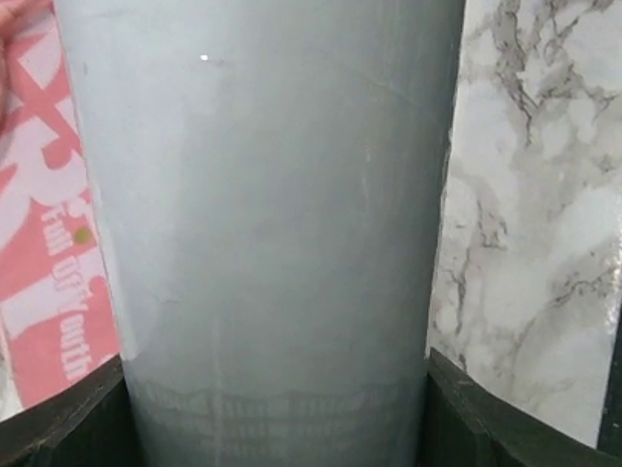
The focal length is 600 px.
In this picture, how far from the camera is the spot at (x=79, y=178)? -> 38.5 cm
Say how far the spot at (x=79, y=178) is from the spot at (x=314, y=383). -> 33.2 cm
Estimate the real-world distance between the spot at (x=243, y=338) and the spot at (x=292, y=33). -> 4.3 cm
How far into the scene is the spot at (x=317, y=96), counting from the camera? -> 8.0 cm
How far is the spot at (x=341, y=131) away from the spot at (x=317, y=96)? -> 0.6 cm
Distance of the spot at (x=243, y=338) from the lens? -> 9.0 cm
